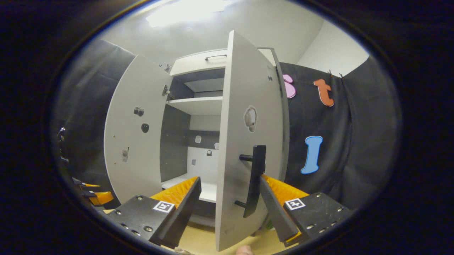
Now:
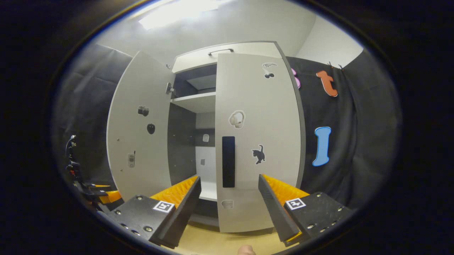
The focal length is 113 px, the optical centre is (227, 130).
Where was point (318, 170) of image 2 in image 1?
[306, 178]
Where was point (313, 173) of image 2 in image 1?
[299, 181]
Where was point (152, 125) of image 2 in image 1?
[146, 125]
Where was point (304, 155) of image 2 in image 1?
[286, 164]
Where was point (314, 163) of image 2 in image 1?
[302, 171]
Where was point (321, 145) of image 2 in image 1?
[311, 153]
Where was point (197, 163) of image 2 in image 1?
[188, 163]
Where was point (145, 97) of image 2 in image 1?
[142, 99]
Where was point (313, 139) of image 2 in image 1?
[302, 148]
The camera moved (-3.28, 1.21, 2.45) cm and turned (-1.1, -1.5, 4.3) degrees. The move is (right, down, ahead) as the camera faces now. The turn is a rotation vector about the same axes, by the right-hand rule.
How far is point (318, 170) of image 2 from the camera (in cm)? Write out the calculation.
Same point in image 1: (306, 178)
Lens distortion: too large to triangulate
Estimated depth ≈ 58.6 cm
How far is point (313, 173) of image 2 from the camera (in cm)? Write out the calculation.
Same point in image 1: (299, 181)
Lens distortion: too large to triangulate
Estimated depth ≈ 59.9 cm
